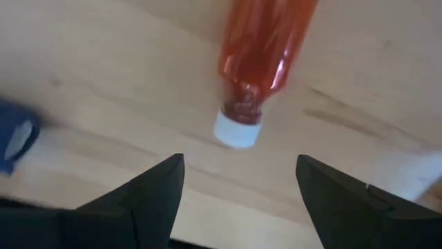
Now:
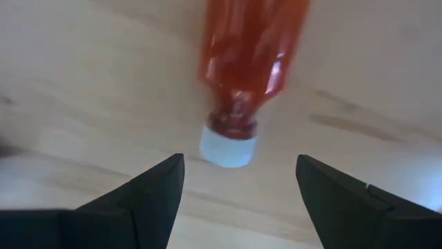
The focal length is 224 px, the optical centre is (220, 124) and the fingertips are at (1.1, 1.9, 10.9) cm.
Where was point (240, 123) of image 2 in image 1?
[249, 111]
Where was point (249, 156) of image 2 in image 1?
[254, 139]
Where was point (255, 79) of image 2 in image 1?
[263, 75]
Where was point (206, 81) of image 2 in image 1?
[223, 75]
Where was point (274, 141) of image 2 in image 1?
[275, 128]
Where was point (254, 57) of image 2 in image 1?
[264, 55]
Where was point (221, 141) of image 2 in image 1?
[232, 125]
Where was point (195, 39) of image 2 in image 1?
[218, 39]
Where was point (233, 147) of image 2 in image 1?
[241, 131]
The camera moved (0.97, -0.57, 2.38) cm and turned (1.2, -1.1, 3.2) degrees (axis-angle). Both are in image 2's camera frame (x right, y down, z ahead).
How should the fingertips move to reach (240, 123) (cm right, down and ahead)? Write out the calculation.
In image 1: (249, 111)
Lens distortion: small, but the shift is too small to rely on once the turn is undone
Depth ≈ 10.6 cm
Right of the camera = (x − centre x) × depth ÷ focal length = (240 − 220) × 10.6 ÷ 224 = 0.9 cm
Down from the camera = (y − centre y) × depth ÷ focal length = (123 − 124) × 10.6 ÷ 224 = 0.0 cm
From the fingertips = (right, down, depth) − fingertips = (0.9, 0.0, 10.6) − (1.1, 1.9, 10.9) = (-0.2, -1.9, -0.3) cm
Is that point where the fingertips would close? no
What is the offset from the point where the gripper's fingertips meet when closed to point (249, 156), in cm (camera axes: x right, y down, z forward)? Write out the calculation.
In image 1: (254, 139)
Lens distortion: small
Corrected for the turn = (254, 139) rotated by (-1.2, 1.1, -3.2) degrees = (259, 142)
Shift in y = 142 − 156 = -14 px
Pixels from centre = 142 − 124 = 18 px
Depth = (focal length × move down − pixels from centre × move ahead) ÷ shift = (224 × (-0.57) − 18 × 2.38) ÷ (-14) = (-127.68 − 42.84) ÷ (-14) = -170.52 ÷ (-14) = 12.2 cm
Right of the camera = (x − centre x) × depth ÷ focal length = (249 − 220) × 12.2 ÷ 224 = 1.6 cm
Down from the camera = (y − centre y) × depth ÷ focal length = (156 − 124) × 12.2 ÷ 224 = 1.7 cm
From the fingertips = (right, down, depth) − fingertips = (1.6, 1.7, 12.2) − (1.1, 1.9, 10.9) = (0.5, -0.2, 1.3) cm
Is that point where the fingertips would close? maybe
